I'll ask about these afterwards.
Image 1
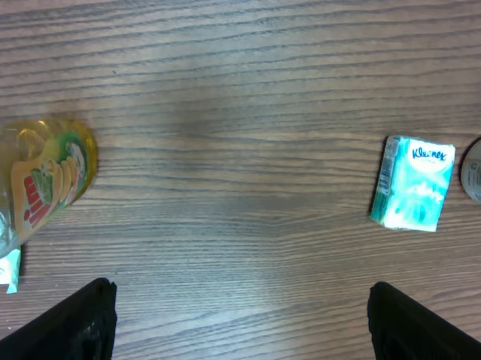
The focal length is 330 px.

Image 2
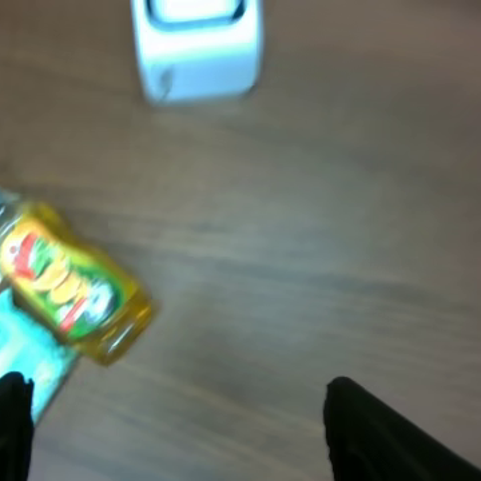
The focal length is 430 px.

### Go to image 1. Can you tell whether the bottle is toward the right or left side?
Left.

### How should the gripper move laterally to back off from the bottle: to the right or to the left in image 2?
Right.

